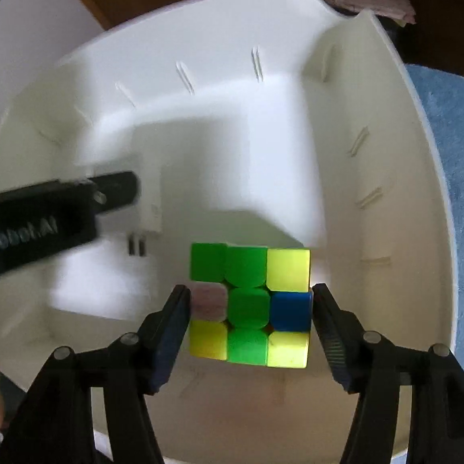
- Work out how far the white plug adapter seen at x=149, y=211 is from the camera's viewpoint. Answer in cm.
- Close to 17 centimeters.
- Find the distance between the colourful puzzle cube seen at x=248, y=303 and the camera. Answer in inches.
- Somewhere near 4 inches.
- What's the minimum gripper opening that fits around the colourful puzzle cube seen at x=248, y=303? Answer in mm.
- Just about 18 millimeters.
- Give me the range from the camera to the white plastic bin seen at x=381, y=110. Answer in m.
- The depth is 0.10 meters.
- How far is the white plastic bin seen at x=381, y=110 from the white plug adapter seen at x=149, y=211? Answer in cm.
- ~16 centimeters
